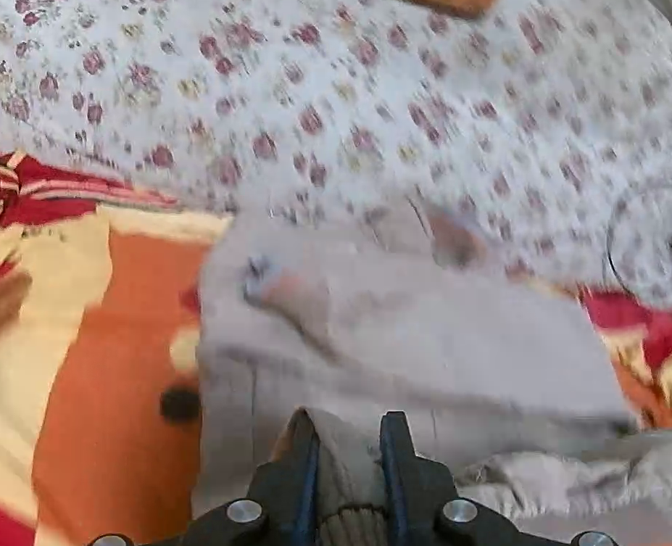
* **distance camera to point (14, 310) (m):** 0.26
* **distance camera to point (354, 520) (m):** 0.09
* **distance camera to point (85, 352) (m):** 0.27
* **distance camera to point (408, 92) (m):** 0.52
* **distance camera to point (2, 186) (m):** 0.38
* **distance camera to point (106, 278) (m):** 0.33
